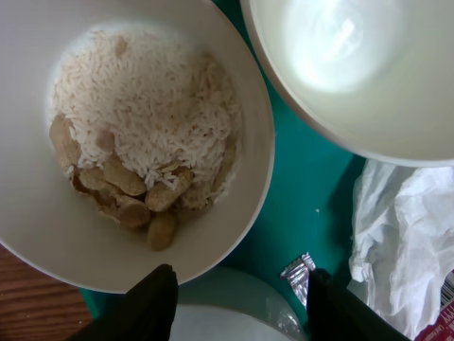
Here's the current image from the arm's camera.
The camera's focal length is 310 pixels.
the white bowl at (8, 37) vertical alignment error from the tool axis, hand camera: Up: 6.7 centimeters
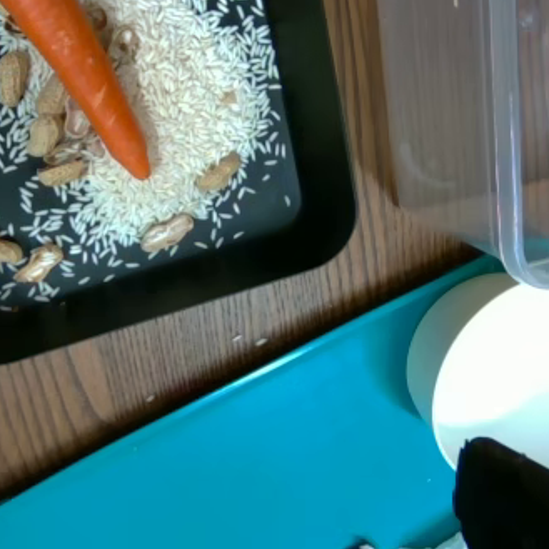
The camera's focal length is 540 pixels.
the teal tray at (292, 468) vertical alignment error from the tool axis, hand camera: Down: 17.2 centimeters
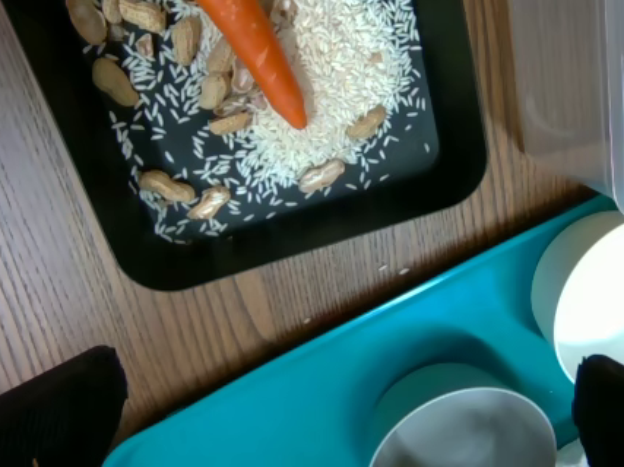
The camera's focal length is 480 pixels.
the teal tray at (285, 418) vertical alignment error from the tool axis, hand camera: Down: 18.3 centimeters
